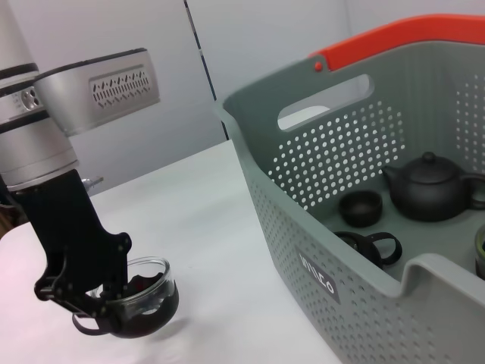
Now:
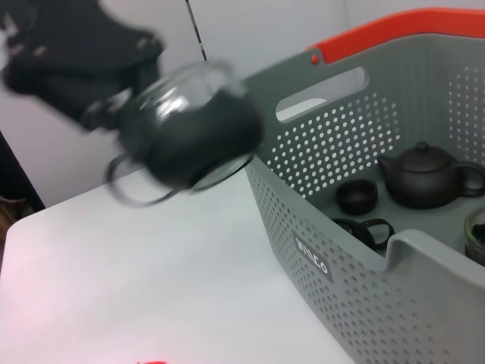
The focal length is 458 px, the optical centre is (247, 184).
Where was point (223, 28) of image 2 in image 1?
[223, 34]
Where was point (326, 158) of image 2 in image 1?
[329, 168]
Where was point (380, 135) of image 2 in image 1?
[385, 144]
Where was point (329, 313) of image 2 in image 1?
[334, 334]
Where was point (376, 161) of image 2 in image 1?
[380, 172]
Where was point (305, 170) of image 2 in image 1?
[307, 180]
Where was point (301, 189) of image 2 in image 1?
[304, 200]
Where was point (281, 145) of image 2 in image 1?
[283, 155]
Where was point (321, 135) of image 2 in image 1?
[324, 144]
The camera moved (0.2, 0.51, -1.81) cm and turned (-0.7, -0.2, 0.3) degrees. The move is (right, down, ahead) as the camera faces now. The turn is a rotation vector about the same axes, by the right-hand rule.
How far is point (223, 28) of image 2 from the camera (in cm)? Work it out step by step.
Same point in image 1: (223, 34)
Lens distortion: small
With the camera's turn undone = (223, 34) rotated by (0.7, 0.2, -0.3) degrees = (224, 28)
Parallax in x = 224 - 223 = 1 px, too small to triangulate
Depth by eye ≈ 90.0 cm
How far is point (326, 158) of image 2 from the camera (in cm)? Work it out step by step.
Same point in image 1: (329, 168)
Lens distortion: small
With the camera's turn undone = (329, 168) rotated by (0.7, 0.2, -0.3) degrees = (331, 162)
Parallax in x = 331 - 326 = 5 px, too small to triangulate
Depth by eye ≈ 53.1 cm
